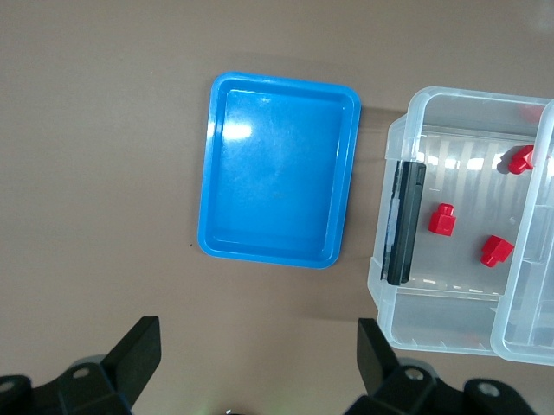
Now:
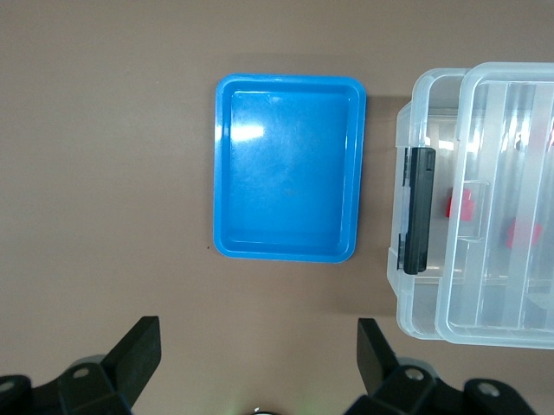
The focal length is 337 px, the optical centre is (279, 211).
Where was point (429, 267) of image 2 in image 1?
[410, 279]
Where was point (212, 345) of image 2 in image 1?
[187, 344]
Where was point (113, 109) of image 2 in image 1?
[103, 96]
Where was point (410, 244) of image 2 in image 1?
[395, 255]
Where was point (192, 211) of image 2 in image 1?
[177, 207]
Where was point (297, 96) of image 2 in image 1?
[293, 100]
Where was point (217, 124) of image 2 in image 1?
[210, 121]
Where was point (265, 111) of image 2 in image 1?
[259, 112]
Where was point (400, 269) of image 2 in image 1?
[383, 279]
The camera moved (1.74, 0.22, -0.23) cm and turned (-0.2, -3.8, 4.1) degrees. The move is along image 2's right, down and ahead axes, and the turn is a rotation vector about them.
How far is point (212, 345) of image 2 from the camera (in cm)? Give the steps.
Match in image 1: (187, 344)
Lens distortion: small
Corrected for the turn = (187, 344) rotated by (0.2, 3.8, -4.1) degrees = (220, 346)
Parallax in x = 220 - 212 = 8 px, too small to triangulate
Depth by eye ≈ 69.1 cm
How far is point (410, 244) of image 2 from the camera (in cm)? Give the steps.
Match in image 1: (395, 255)
Lens distortion: small
Corrected for the turn = (395, 255) rotated by (0.2, 3.8, -4.1) degrees = (423, 245)
Parallax in x = 423 - 410 = 13 px
Pixels from centre = 423 - 279 = 144 px
Depth = (focal length * move right - pixels from centre * move ahead) / parallax = (337 * 1.74 - 144 * (-0.23)) / 13 = (586.38 - (-33.12)) / 13 = 619.5 / 13 = 47.7 cm
